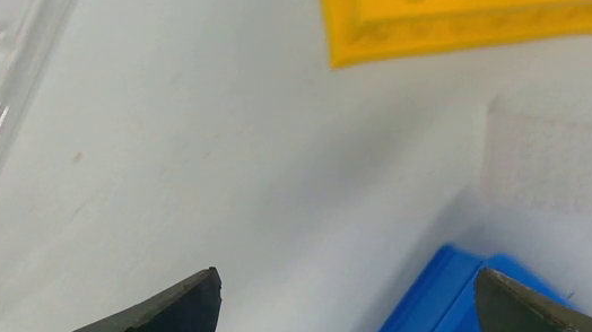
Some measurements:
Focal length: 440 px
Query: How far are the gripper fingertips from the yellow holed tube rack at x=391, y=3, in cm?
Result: 17.1
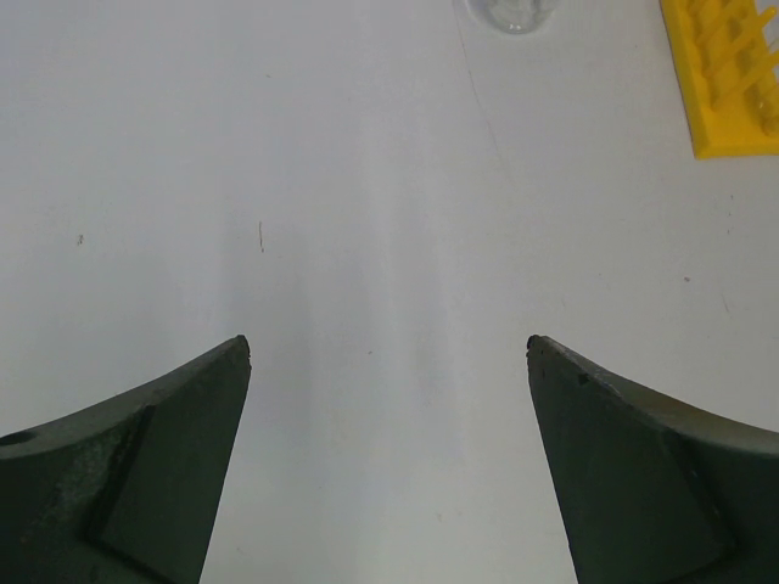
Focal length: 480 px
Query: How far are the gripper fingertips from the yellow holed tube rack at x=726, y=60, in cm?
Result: 42.3
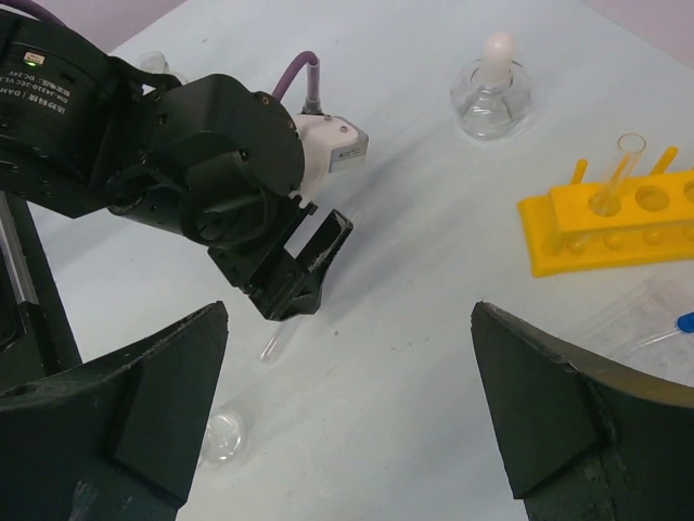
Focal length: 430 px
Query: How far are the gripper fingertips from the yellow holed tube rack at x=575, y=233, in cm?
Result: 23.5
